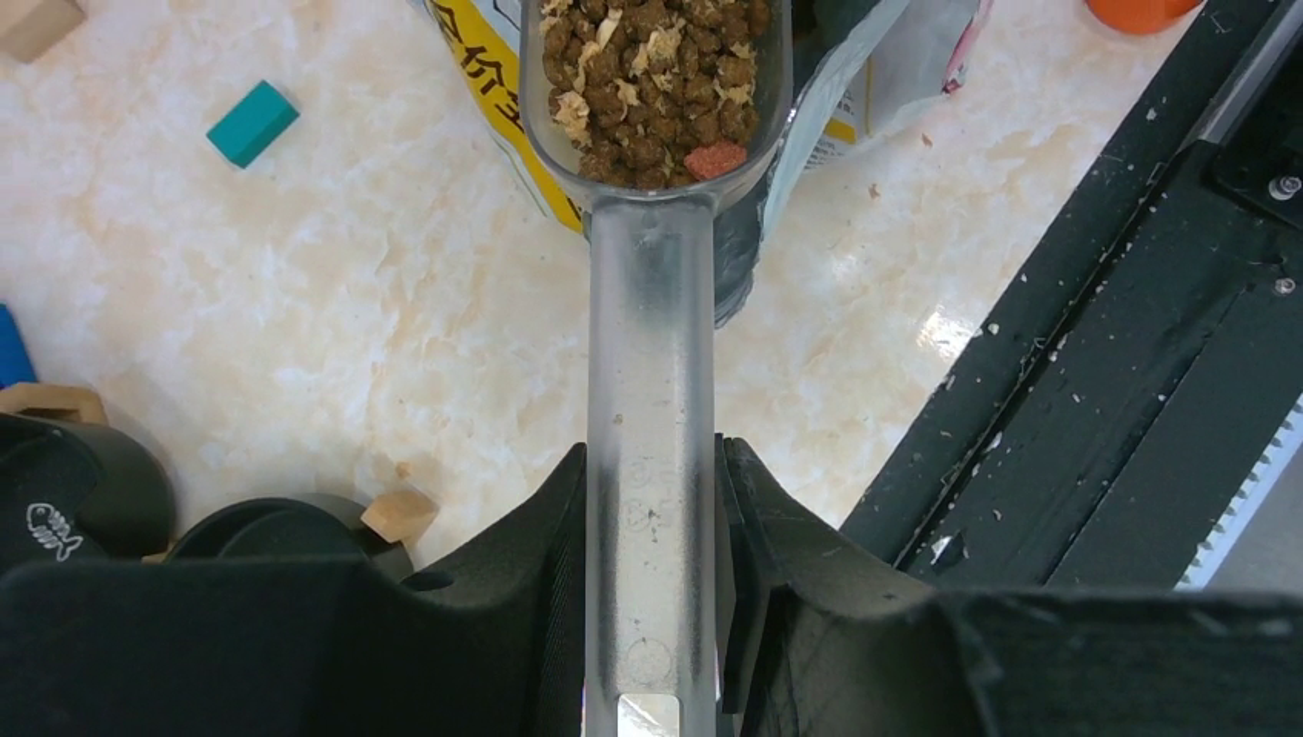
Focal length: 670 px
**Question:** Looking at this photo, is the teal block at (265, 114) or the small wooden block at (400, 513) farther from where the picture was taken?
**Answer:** The teal block.

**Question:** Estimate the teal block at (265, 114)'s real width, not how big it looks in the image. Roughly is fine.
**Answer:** 3 cm.

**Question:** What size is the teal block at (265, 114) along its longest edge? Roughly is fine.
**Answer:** 5 cm.

